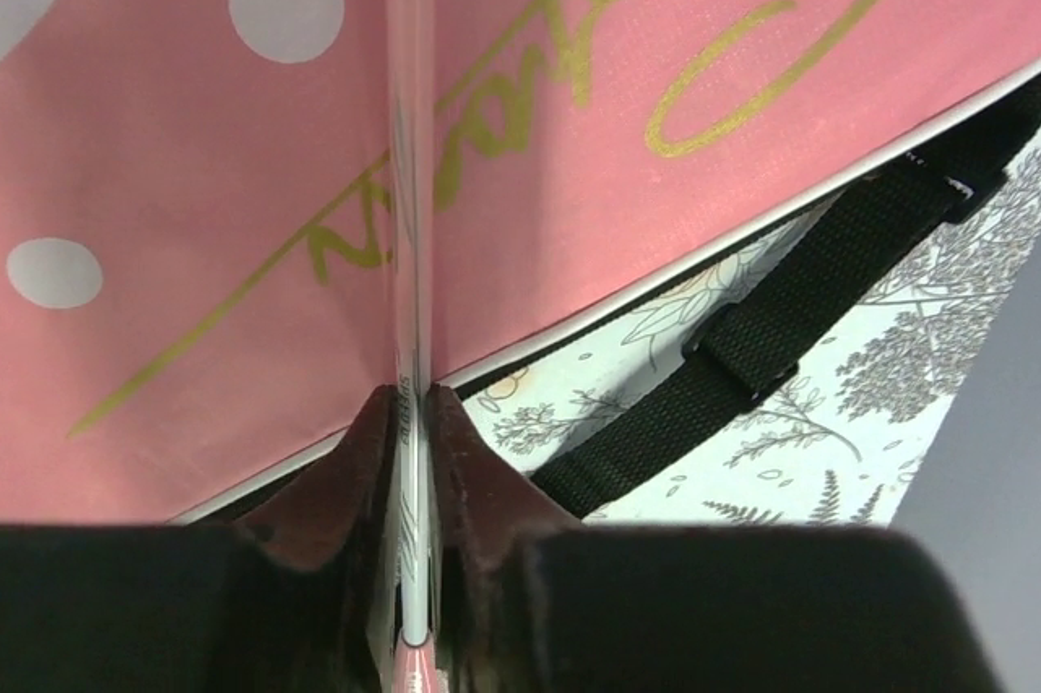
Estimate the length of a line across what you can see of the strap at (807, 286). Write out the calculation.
Actual size ≈ 1.9 cm
Edge pixels: (783, 259), (838, 321)
Size in the image = √((838 - 783)² + (321 - 259)²) = 83 px
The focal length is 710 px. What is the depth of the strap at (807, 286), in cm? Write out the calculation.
Depth = focal length × actual size / size in the image = 710 × 1.9 / 83 = 16.3 cm
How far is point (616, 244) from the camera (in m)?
0.139
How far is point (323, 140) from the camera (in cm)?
12.0
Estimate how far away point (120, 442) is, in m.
0.150
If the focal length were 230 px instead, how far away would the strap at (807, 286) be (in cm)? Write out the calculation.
Depth = focal length × actual size / size in the image = 230 × 1.9 / 83 = 5.3 cm
